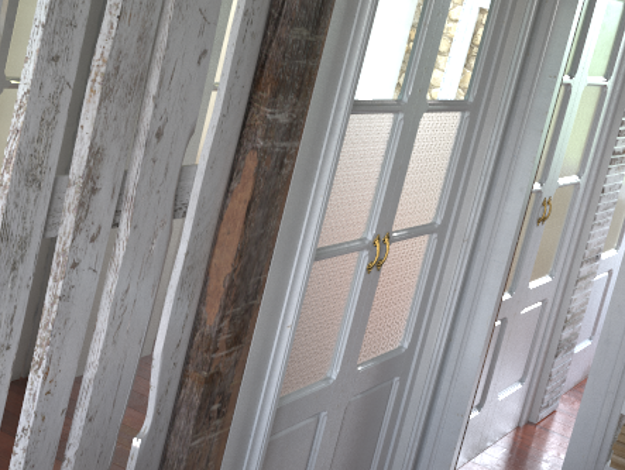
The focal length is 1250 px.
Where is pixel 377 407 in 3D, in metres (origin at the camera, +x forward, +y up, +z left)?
(4.12, -0.56, -0.21)

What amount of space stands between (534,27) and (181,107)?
1.89 meters

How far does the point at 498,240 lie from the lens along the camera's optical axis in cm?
425

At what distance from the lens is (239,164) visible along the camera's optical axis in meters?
2.83

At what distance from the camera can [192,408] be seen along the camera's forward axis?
2954 millimetres

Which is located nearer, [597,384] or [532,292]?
[597,384]

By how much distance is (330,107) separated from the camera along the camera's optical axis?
3.03 meters

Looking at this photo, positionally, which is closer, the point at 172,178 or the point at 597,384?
the point at 172,178

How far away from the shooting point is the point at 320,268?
342 cm

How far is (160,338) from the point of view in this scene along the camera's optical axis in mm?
2803

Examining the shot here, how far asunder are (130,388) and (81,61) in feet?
7.12

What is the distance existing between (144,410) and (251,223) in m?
2.25

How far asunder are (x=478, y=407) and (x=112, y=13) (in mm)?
3249

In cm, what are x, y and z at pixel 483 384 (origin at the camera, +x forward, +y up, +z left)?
(509, -60, -69)

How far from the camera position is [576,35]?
15.5 ft

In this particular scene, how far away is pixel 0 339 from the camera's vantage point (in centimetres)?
231

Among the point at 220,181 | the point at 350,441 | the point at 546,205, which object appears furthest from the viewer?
the point at 546,205

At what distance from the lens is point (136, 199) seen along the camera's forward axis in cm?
253

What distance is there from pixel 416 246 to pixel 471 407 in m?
0.89

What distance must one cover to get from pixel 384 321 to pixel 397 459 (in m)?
0.65

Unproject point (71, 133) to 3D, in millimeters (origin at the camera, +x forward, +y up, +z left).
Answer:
(4724, 383, 899)

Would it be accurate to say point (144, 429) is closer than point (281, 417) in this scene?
Yes

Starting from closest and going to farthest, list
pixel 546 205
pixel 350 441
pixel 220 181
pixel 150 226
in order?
pixel 150 226, pixel 220 181, pixel 350 441, pixel 546 205
